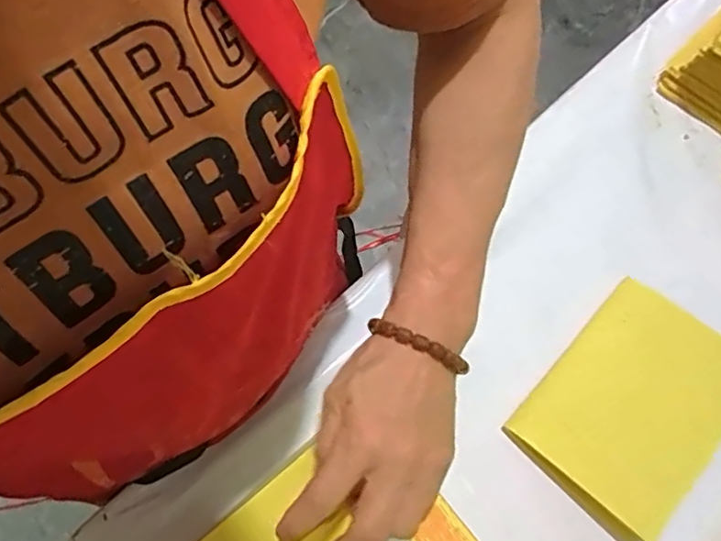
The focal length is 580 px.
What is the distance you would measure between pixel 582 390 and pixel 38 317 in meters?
0.384

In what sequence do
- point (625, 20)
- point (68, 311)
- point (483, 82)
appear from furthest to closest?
point (625, 20) > point (483, 82) > point (68, 311)

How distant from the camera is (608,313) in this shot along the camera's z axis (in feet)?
1.527

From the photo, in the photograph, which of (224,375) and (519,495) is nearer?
(224,375)

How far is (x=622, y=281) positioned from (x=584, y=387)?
0.096m

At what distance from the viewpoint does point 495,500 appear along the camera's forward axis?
17.17 inches

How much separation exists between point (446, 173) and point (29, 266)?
0.218 meters

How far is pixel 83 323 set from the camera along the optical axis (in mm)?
184

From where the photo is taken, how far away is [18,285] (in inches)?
6.41

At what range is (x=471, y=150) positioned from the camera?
316mm

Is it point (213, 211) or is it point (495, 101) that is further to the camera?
point (495, 101)

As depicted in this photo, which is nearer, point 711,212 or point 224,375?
point 224,375

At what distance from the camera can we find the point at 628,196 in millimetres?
516

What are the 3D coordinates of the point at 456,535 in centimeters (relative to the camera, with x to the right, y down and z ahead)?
(5.5, 15.6, 35.0)

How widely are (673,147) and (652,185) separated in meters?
0.047

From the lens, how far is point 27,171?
0.148 meters

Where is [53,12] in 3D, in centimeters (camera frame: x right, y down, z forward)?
(-7.6, -6.4, 13.6)

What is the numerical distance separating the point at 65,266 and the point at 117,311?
1.07 inches

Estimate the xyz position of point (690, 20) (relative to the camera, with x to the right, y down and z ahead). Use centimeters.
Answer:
(32.6, -25.0, 60.5)

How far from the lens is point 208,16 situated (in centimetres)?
16.3

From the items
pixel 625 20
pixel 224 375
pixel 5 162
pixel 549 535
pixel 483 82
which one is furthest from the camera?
pixel 625 20

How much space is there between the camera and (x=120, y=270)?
0.181m

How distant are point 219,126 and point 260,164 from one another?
0.022 m
